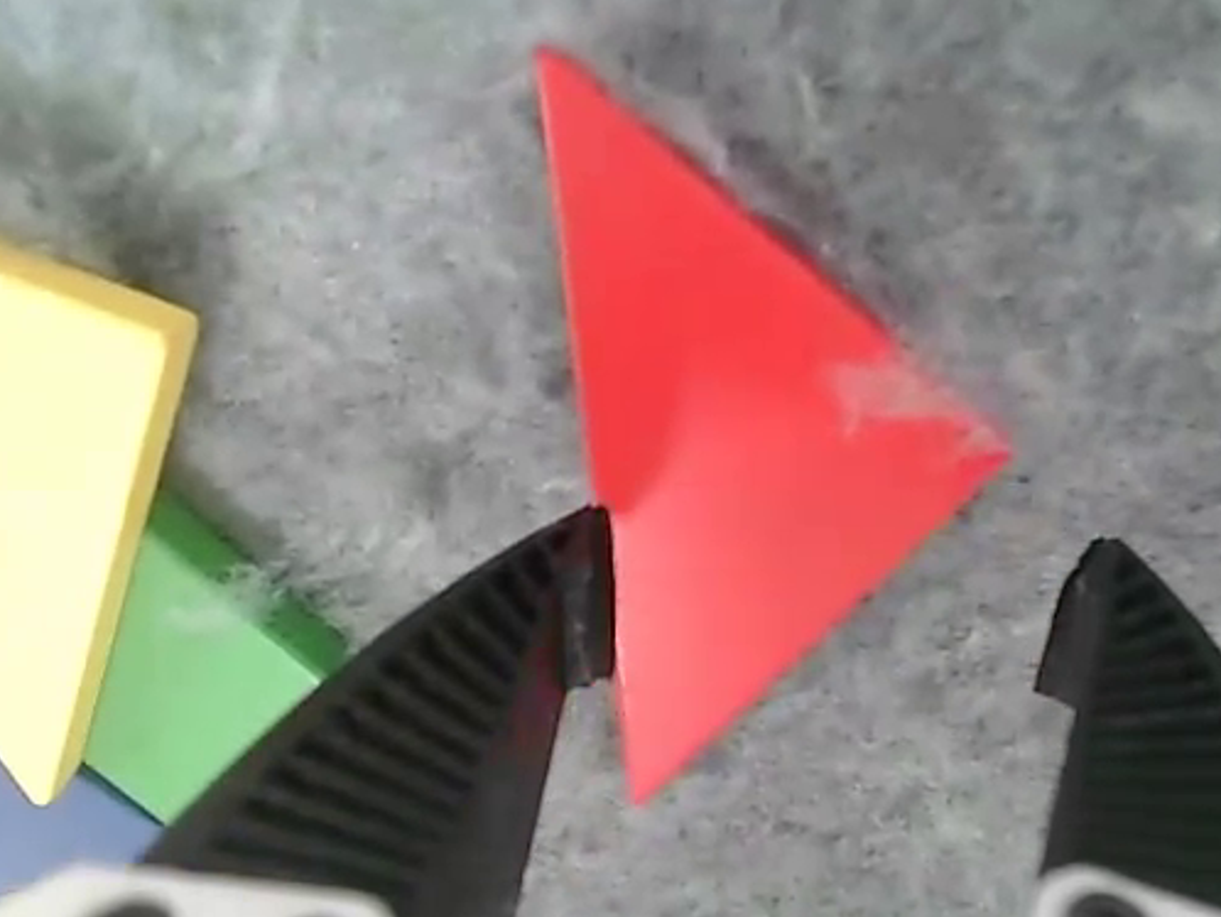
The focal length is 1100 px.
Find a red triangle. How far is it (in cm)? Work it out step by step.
Location: (775, 457)
Opposite edges: (585, 426), (933, 381)
Size in pixels = √((933 - 585)² + (426 - 381)²) = 351 px
Physical size ≈ 4.2 cm
Distance from the camera = focal length · physical size / size in pixels = 1100 · 4.2 / 351 = 13.2 cm
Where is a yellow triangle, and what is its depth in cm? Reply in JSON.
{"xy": [40, 371], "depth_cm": 12.2}
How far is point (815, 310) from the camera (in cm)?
12.9
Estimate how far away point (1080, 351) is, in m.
0.131
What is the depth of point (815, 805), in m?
0.153
